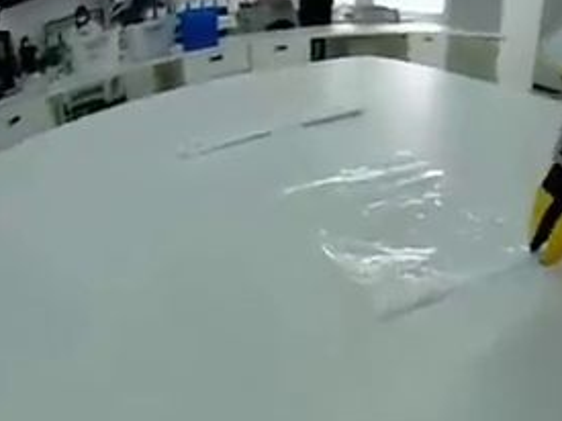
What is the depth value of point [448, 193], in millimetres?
~392 mm.
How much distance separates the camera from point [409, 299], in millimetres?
~261 mm.
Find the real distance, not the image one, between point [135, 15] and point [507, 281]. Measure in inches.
~224.1 in.
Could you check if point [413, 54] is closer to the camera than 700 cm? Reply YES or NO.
YES.
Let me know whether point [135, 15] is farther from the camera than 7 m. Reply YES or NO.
NO.
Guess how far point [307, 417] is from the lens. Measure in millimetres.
~193 mm.
